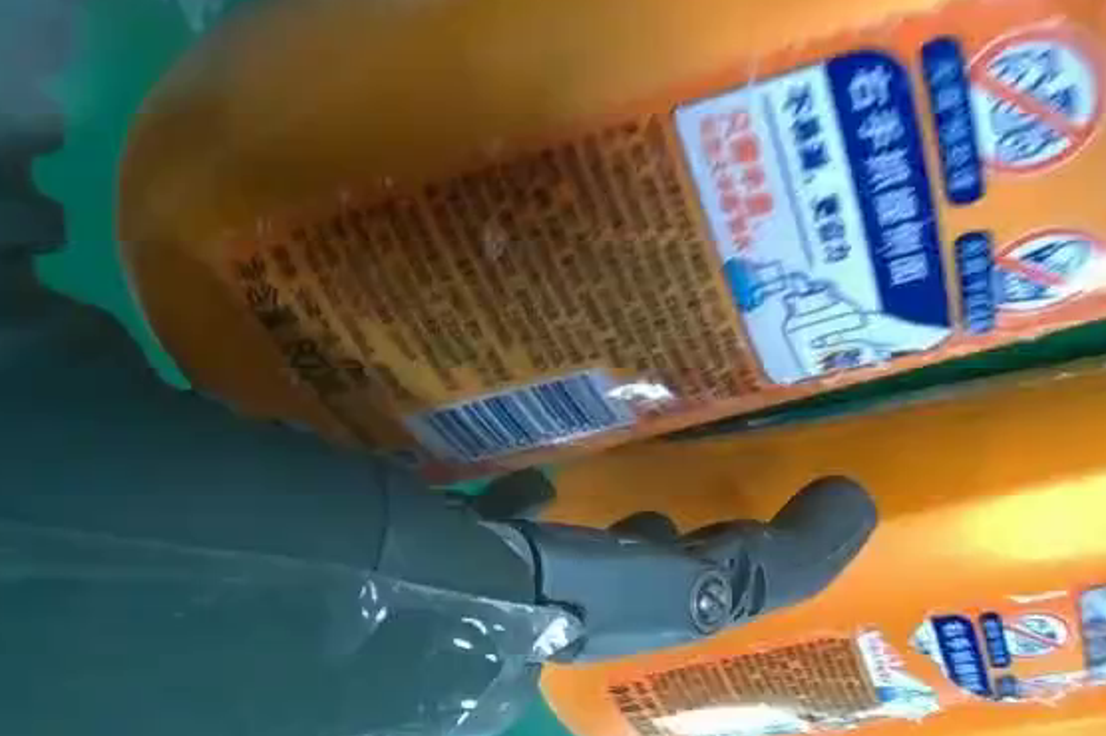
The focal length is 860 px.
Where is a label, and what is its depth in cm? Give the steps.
Position in the image: (824, 683)
Edge pixels: (624, 714), (904, 673)
Size in the image = sqrt((904 - 624)^2 + (714 - 673)^2) = 283 px
Physical size: about 6.8 cm
Distance = focal length * physical size / size in the image = 860 * 6.8 / 283 = 20.7 cm
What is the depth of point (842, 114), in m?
0.096
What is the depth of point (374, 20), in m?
0.100
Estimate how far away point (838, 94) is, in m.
0.094
